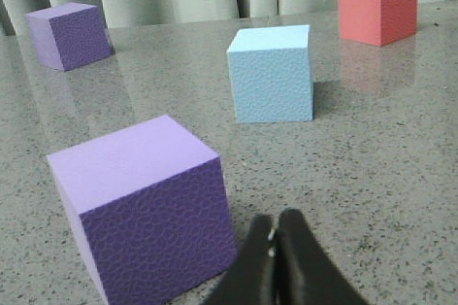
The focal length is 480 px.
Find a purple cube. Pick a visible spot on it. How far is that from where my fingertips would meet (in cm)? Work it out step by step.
Where the fingertips would meet: pixel (285, 249), depth: about 11.7 cm
Purple cube: pixel (146, 216), depth: about 19.5 cm
Ahead = object depth - fingertip depth = 19.5 - 11.7 = 7.8 cm
Right of the fingertips: about -5.5 cm
Down from the fingertips: about 0.8 cm
Total distance = sqrt(ahead^2 + right^2 + down^2) = sqrt(7.8^2 + (-5.5)^2 + 0.8^2) = 9.6 cm
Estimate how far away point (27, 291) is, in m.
0.23
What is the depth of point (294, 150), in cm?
33.1
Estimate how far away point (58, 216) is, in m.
0.29
